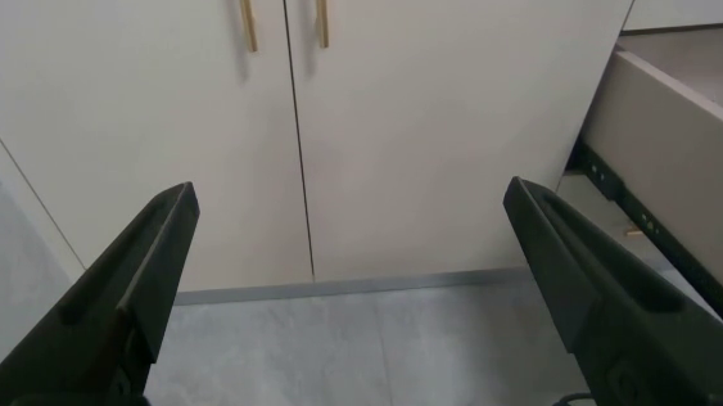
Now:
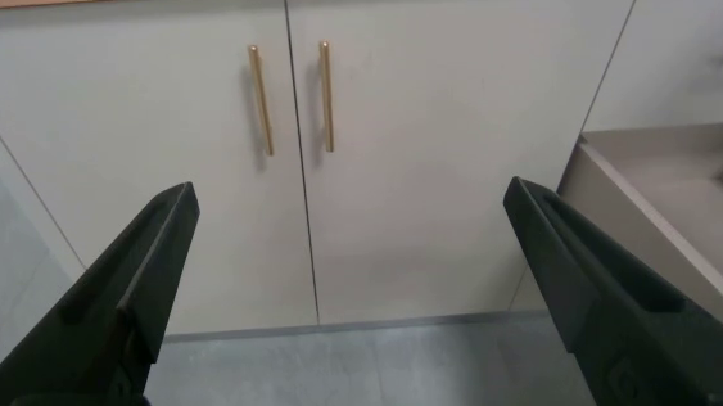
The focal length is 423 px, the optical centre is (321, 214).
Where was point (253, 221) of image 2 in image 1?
[236, 148]
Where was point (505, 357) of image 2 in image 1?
[520, 321]
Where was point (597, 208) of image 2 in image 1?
[638, 123]
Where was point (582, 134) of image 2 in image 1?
[619, 42]
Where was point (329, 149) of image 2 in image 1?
[323, 46]
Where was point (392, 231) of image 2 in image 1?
[396, 164]
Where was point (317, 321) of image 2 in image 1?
[313, 279]
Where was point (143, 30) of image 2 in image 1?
out of view
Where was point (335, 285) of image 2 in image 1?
[332, 233]
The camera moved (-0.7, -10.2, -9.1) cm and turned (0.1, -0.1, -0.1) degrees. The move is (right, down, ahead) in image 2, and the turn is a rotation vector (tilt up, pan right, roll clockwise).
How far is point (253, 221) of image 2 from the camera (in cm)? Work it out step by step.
Match in image 1: (236, 148)
Lens distortion: small
Corrected for the turn = (236, 148) rotated by (-0.1, 0.1, 0.1) degrees = (237, 149)
Parallax in y = 149 - 221 = -72 px
Pixels from centre = 149 - 214 = -65 px
Depth = (focal length · move down - pixels from centre · move ahead) / parallax = (423 · (-10.2) - (-65) · (-9.1)) / (-72) = (-4314.6 - 591.5) / (-72) = -4906.1 / (-72) = 68.1 cm
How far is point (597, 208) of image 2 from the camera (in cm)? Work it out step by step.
Match in image 1: (638, 123)
Lens distortion: small
Corrected for the turn = (638, 123) rotated by (-0.1, 0.1, 0.1) degrees = (639, 124)
Parallax in y = 124 - 208 = -84 px
Pixels from centre = 124 - 214 = -90 px
Depth = (focal length · move down - pixels from centre · move ahead) / parallax = (423 · (-10.2) - (-90) · (-9.1)) / (-84) = (-4314.6 - 819) / (-84) = -5133.6 / (-84) = 61.1 cm
